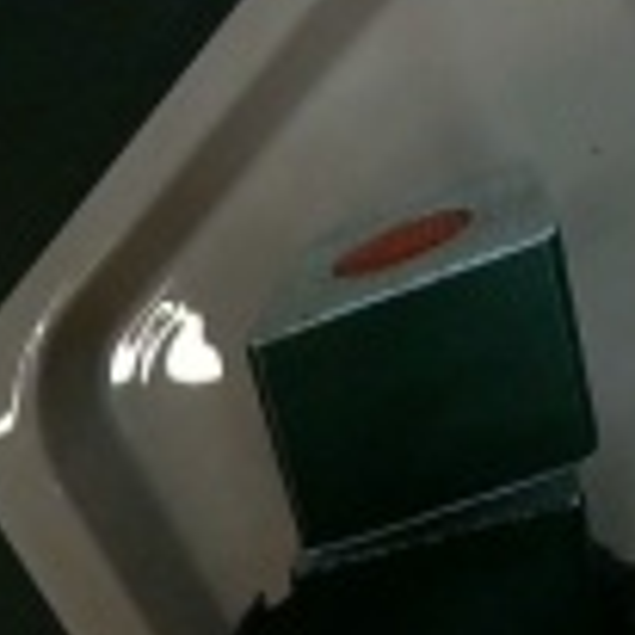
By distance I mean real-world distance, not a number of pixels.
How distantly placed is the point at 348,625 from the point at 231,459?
5.4 centimetres

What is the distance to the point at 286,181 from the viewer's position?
5.93 inches

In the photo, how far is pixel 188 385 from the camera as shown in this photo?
0.522 ft

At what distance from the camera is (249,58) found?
0.456ft

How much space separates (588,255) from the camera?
146 mm

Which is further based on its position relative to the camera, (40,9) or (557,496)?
(40,9)

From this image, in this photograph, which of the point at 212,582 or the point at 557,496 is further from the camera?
the point at 212,582

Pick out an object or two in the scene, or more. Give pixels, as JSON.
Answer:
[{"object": "green sushi roll", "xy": [428, 379]}]

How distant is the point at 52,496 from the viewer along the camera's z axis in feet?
0.506

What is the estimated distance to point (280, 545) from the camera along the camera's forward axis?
16.1cm

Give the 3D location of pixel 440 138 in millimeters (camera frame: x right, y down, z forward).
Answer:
(19, -20, 147)

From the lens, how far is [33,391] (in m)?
0.152

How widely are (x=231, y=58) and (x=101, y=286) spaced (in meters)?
0.033

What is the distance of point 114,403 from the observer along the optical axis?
16.0 centimetres

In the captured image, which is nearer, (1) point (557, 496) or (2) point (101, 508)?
(1) point (557, 496)

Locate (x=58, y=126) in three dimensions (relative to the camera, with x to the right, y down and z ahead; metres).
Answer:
(-0.039, -0.021, 0.158)

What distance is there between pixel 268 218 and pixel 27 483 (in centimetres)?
4.9
